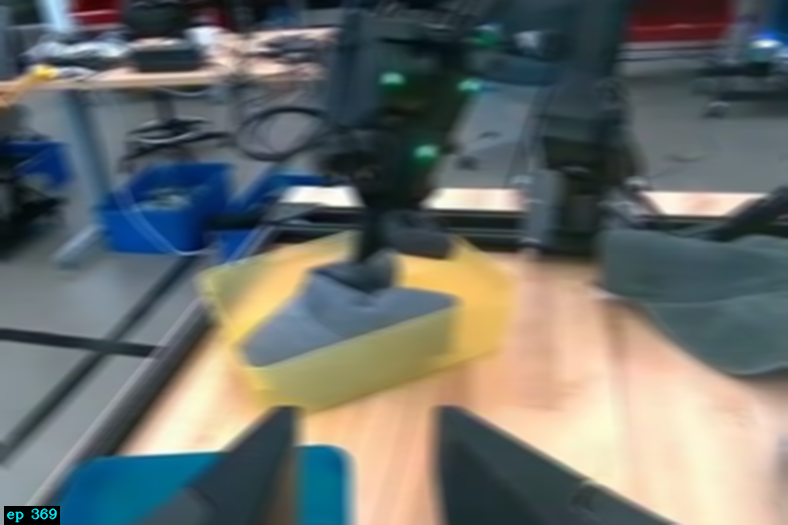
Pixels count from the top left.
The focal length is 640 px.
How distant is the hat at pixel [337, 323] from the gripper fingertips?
Approximately 40.5 cm.

